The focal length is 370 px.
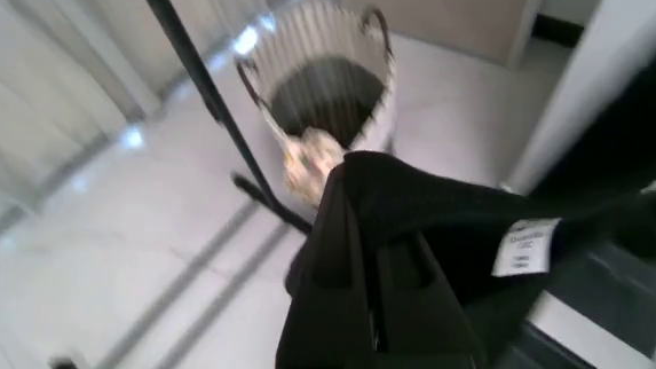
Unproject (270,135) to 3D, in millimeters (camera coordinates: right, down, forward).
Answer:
(-209, -178, 1365)

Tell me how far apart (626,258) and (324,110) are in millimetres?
906

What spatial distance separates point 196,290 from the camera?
1.089 meters

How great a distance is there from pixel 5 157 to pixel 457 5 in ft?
5.409

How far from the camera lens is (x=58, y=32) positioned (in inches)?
44.75

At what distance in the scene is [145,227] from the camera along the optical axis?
123.1 centimetres

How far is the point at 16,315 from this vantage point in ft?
3.689

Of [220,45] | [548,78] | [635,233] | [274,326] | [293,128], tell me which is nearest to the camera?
[635,233]

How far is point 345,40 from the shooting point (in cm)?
101.9

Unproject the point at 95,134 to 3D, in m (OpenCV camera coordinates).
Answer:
(-0.892, -0.191, 1.413)

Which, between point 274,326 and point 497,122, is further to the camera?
point 497,122

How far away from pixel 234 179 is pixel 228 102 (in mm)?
398

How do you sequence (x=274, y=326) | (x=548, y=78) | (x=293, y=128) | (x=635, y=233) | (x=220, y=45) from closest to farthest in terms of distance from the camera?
(x=635, y=233), (x=274, y=326), (x=293, y=128), (x=548, y=78), (x=220, y=45)

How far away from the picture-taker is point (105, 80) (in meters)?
1.307

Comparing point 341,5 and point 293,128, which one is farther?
point 341,5

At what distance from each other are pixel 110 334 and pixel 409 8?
151.8cm

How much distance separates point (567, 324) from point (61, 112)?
1560 mm

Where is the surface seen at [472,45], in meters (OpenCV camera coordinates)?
(0.547, -0.527, 1.406)

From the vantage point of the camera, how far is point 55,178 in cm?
136.2

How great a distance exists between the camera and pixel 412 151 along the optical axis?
48.84 inches

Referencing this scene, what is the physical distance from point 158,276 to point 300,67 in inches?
30.13

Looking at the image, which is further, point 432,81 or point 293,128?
point 432,81

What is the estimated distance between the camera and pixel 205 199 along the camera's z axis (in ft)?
4.123
